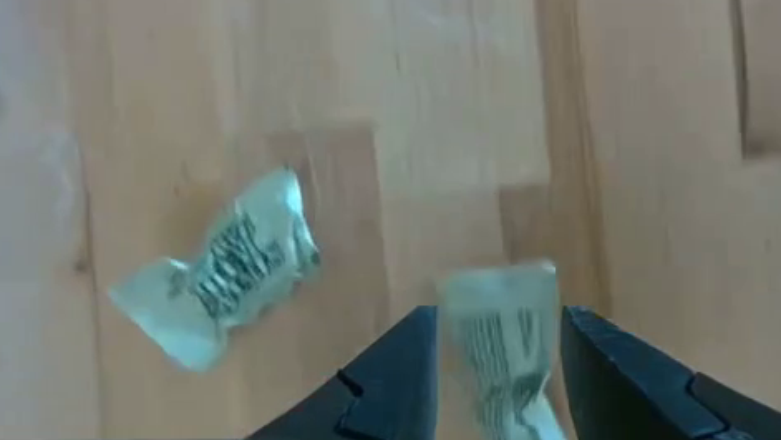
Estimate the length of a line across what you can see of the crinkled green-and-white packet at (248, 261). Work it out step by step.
Real size ≈ 5.2 cm
Edges: (149, 336), (305, 220)
Size in pixels = √((305 - 149)² + (336 - 220)²) = 194 px
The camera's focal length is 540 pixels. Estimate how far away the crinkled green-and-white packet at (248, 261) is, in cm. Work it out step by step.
Depth = focal length · real size / size in pixels = 540 · 5.2 / 194 = 14.5 cm
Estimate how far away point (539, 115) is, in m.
0.130
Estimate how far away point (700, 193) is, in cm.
12.4
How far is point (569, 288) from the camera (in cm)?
13.0
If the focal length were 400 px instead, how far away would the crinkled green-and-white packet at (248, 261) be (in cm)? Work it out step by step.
Depth = focal length · real size / size in pixels = 400 · 5.2 / 194 = 10.7 cm
